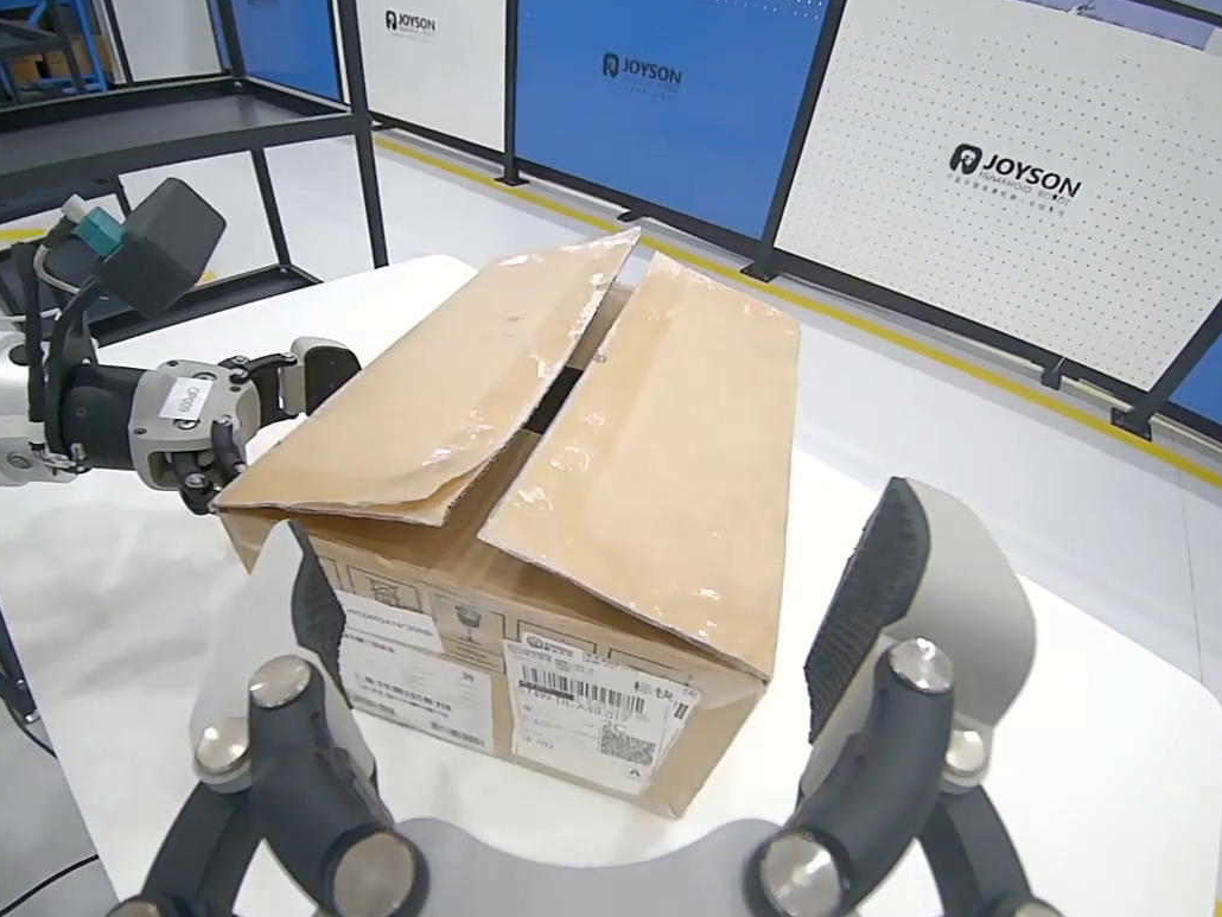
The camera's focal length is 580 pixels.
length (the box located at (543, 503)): 347 mm
